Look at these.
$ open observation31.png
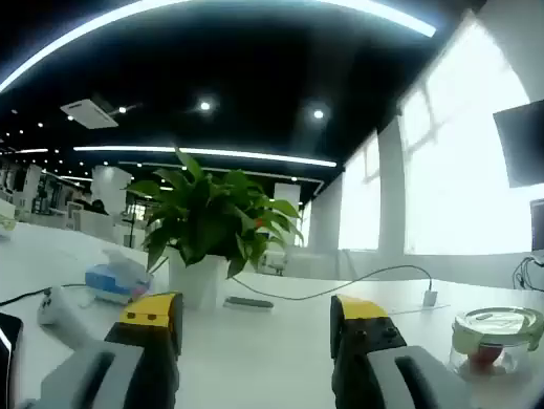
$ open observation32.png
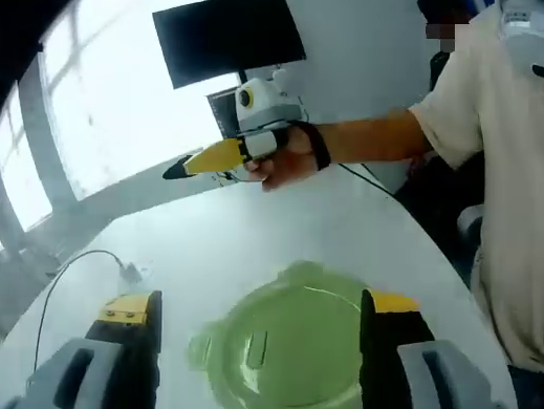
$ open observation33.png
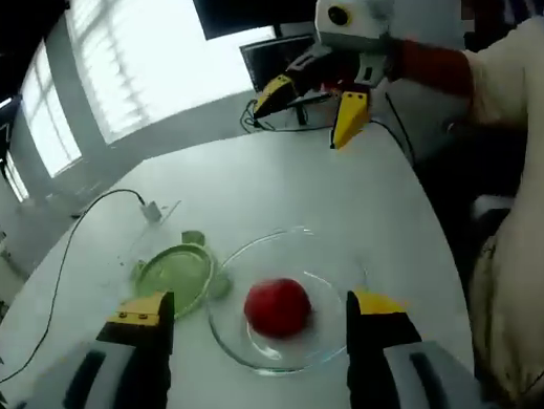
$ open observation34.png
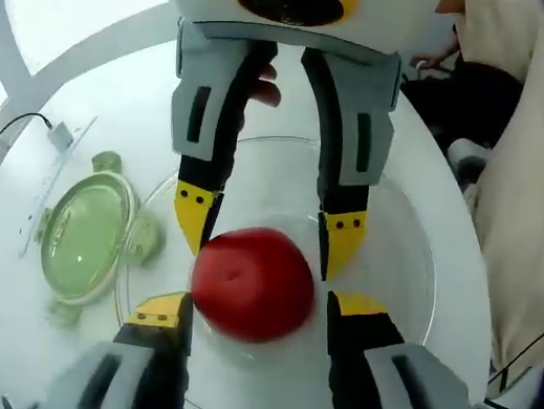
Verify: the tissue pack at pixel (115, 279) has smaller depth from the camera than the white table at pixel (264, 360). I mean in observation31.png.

no

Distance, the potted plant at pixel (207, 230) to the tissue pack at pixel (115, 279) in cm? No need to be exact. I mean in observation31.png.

20cm

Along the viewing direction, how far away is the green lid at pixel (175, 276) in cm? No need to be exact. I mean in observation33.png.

33cm

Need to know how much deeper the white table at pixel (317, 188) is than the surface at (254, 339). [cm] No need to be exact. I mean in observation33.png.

22cm

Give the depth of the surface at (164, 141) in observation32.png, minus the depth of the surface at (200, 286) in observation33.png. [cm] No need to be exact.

95cm

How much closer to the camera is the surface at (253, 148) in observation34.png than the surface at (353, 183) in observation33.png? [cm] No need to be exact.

20cm

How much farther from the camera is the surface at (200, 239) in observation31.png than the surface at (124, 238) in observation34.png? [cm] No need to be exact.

18cm

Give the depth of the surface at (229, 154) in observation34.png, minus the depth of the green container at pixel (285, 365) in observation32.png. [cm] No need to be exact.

-3cm

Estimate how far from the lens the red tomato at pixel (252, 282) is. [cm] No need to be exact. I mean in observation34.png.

10cm

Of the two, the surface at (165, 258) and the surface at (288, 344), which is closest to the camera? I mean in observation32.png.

the surface at (288, 344)

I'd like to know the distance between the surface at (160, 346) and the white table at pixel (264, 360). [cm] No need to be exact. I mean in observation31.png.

25cm

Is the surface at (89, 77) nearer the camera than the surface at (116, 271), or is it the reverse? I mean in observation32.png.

the surface at (116, 271)

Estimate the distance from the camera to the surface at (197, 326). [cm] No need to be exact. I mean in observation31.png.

33cm

